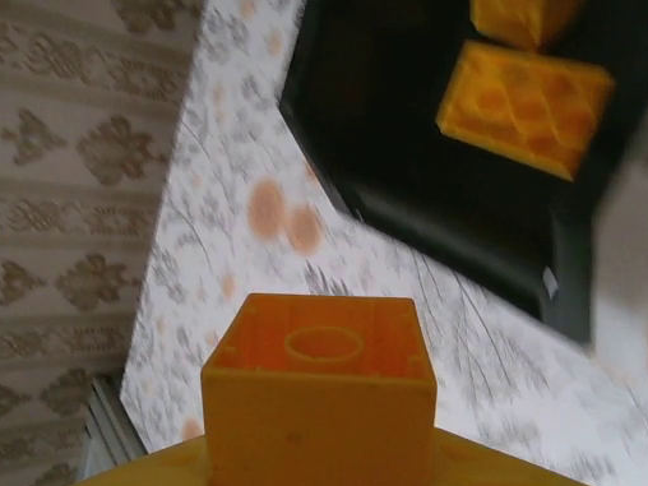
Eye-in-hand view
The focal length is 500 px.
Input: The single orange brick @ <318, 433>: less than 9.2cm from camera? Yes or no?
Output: Yes.
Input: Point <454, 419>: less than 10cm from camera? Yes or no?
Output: No.
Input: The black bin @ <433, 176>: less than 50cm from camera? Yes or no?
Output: Yes.
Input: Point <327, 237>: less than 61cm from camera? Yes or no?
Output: Yes.
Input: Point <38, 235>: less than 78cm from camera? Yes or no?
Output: Yes.
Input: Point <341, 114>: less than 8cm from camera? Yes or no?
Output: No.
